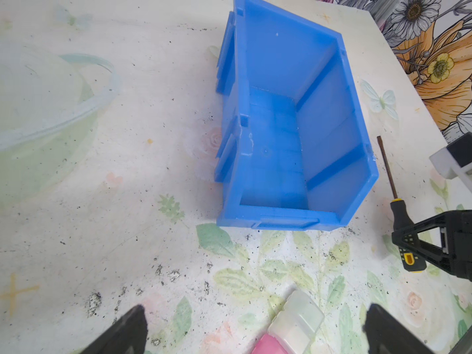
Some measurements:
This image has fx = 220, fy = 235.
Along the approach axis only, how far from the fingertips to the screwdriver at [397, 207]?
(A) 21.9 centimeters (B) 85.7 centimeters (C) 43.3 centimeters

A

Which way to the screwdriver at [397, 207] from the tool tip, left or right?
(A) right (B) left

A

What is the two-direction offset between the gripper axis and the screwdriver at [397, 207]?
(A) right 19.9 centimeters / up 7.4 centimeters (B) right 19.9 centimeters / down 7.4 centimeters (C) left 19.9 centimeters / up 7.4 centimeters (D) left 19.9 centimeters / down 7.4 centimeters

B

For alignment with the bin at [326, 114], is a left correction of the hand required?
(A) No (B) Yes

A

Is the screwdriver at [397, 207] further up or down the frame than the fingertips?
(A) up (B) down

A

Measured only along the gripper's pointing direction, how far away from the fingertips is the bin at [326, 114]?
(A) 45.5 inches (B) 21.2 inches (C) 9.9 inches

C

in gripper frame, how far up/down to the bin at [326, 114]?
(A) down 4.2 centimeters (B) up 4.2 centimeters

B

